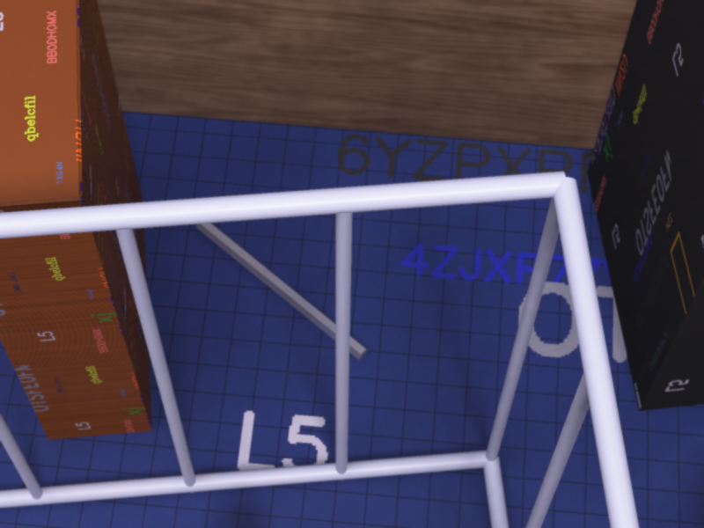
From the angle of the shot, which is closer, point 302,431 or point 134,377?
point 134,377

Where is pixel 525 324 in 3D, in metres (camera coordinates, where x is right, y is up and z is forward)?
(0.049, -0.017, 0.429)

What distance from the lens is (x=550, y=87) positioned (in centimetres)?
135.3

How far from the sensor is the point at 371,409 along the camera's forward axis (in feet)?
1.79

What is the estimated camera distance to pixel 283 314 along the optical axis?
1.847ft

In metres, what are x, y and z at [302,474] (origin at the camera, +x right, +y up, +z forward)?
(-0.017, -0.073, 0.528)

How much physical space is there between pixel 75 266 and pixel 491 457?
0.575ft

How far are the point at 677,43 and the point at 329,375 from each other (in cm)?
17.9

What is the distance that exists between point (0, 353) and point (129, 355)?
0.09 meters

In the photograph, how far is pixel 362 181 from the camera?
0.59 meters

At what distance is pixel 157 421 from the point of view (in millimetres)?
543

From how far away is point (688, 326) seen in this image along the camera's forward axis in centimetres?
48.2

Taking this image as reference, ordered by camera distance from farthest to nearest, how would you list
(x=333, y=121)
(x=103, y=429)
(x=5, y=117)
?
(x=333, y=121) → (x=103, y=429) → (x=5, y=117)

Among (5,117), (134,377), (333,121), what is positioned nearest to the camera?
(5,117)

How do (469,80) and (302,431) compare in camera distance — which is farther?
(469,80)

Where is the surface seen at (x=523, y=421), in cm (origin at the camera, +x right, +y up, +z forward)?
(6.1, -5.6, 54.5)

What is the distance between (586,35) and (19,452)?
985 millimetres

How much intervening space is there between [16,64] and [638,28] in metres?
0.20

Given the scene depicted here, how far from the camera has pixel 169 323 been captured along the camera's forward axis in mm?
561

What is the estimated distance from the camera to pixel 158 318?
1.843ft

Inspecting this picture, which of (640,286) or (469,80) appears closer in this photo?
(640,286)

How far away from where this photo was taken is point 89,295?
441mm

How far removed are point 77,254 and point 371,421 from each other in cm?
16.2
